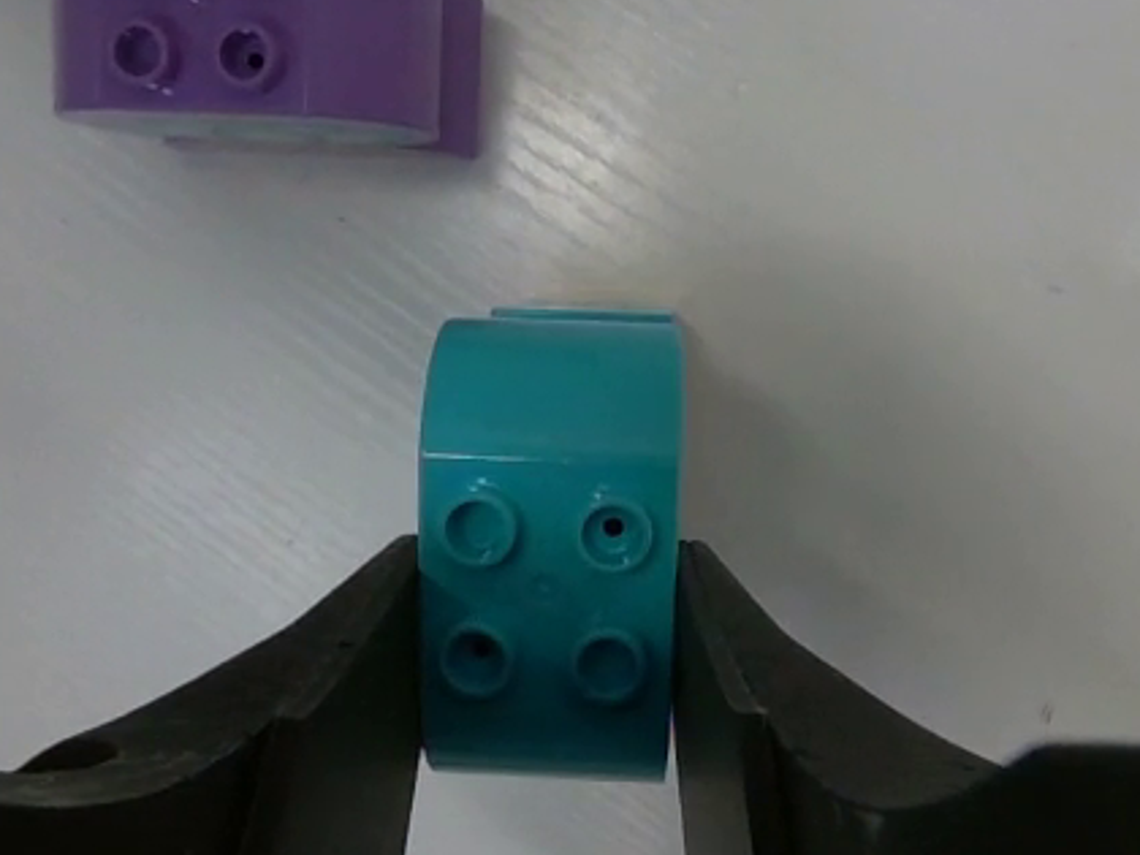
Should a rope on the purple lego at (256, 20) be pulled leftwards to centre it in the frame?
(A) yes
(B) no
(B) no
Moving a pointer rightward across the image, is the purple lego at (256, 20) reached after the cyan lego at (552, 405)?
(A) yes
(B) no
(B) no
